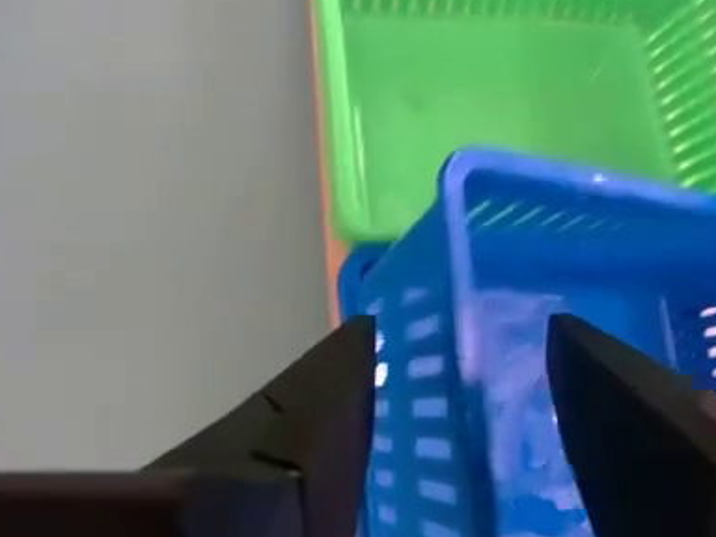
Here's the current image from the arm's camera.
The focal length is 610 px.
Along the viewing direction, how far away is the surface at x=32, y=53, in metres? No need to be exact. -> 0.27 metres
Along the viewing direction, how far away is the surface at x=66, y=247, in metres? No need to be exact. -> 0.25 metres
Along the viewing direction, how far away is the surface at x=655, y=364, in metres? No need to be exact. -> 0.08 metres
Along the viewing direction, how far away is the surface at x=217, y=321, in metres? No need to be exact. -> 0.25 metres
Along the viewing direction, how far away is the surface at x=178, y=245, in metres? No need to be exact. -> 0.26 metres
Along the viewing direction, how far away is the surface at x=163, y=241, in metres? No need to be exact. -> 0.26 metres
